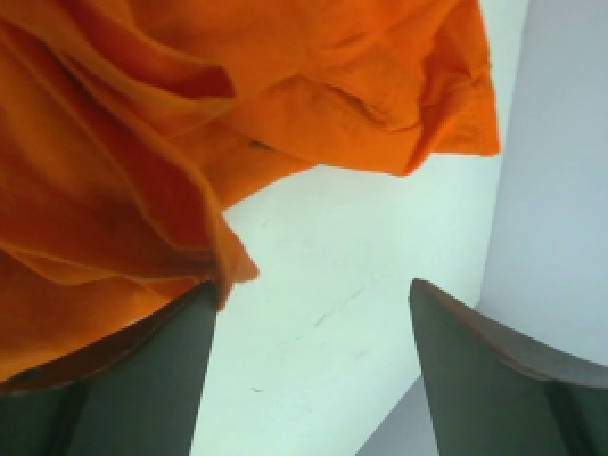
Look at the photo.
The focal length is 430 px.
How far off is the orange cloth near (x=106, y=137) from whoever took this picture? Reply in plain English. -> 11.5 centimeters.
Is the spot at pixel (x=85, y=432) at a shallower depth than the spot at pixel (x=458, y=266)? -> Yes.
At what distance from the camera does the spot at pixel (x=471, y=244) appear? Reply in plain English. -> That's 50.8 centimeters.
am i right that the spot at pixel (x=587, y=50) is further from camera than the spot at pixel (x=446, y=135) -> Yes.
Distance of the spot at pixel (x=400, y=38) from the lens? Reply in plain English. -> I'd estimate 23.4 centimeters.
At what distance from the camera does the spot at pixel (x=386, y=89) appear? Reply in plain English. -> 21.9 centimeters from the camera.
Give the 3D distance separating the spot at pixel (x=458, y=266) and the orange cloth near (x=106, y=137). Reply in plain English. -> Roughly 46.2 centimeters.
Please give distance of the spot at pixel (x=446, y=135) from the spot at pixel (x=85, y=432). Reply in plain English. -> 25.6 centimeters
